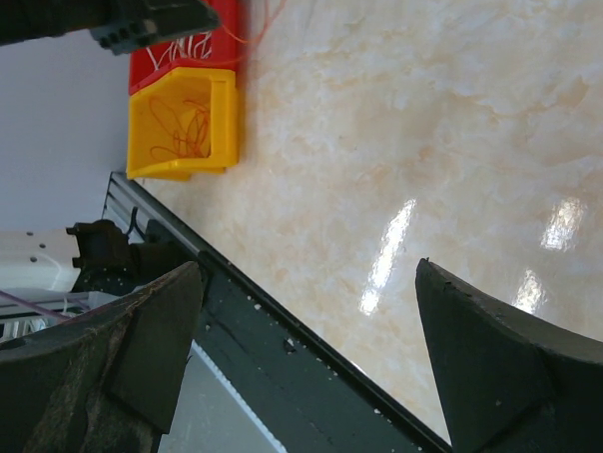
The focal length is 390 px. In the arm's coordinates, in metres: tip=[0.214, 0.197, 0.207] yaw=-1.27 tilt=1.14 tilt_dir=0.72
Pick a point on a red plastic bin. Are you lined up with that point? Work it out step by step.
Red plastic bin: pixel (221, 45)
Where the gripper would land if lowered vertically: (485, 265)
Error right in the picture ≈ -0.288 m
Error up in the picture ≈ 0.262 m
Picture right, in the arm's axes = (cos(yaw), sin(yaw)) = (cos(-1.27), sin(-1.27)) = (0.296, -0.955)
Picture up, in the arm's axes = (-sin(yaw), cos(yaw)) = (0.955, 0.296)
Move = error right * picture right + error up * picture up = -0.288 * (0.296, -0.955) + 0.262 * (0.955, 0.296) = (0.165, 0.353) m
Target = tip + move = (0.214, 0.197) + (0.165, 0.353) = (0.379, 0.550) m
Distance to move = sqrt(0.165^2 + 0.353^2) = 0.390 m
Lined up (within 0.02 m)? 0.390 >= 0.02, so no
